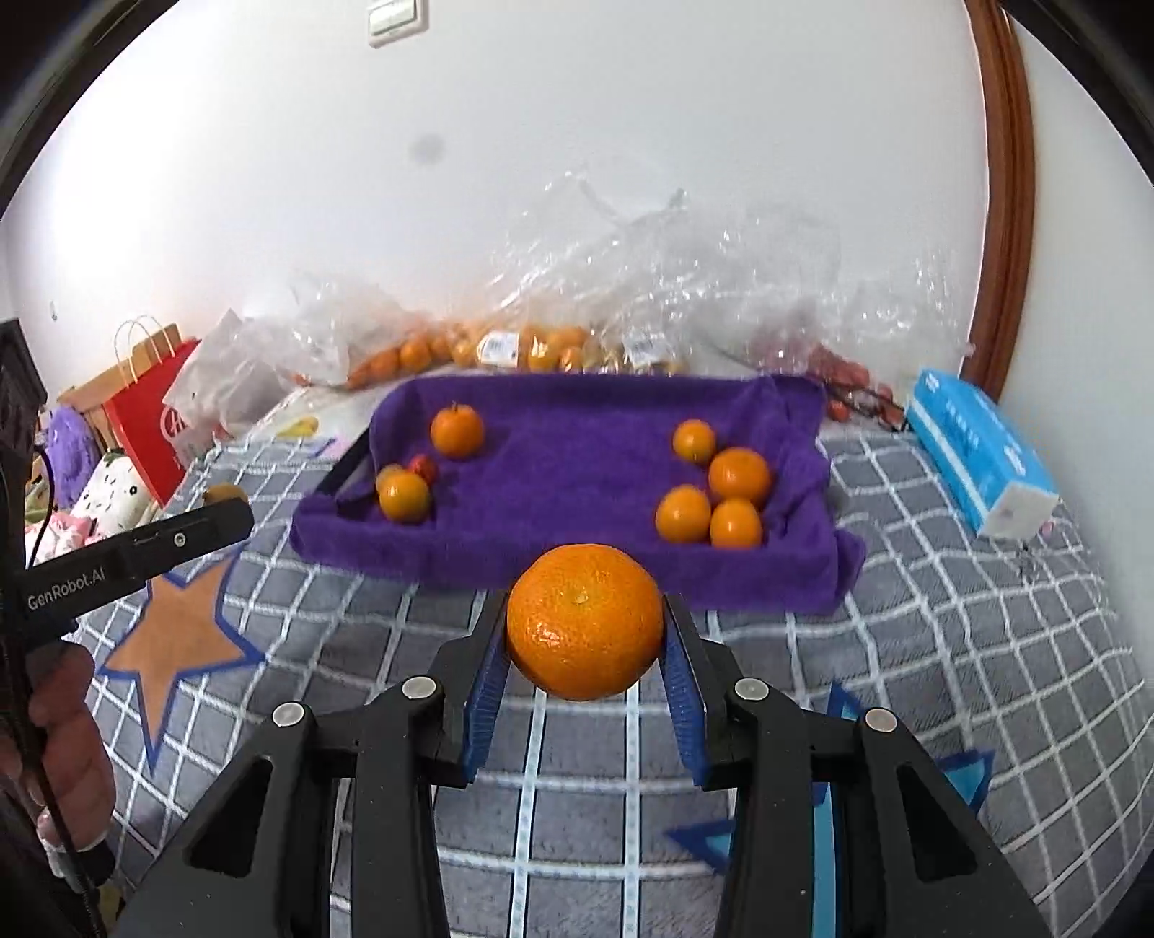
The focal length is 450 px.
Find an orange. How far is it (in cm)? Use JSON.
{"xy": [583, 613], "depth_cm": 9.8}
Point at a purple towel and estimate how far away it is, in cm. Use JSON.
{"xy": [575, 464], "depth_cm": 32.8}
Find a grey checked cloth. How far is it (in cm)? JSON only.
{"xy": [598, 793], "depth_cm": 15.2}
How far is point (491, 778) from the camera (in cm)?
15.8
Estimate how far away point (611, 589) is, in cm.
10.2
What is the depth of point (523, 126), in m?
0.387
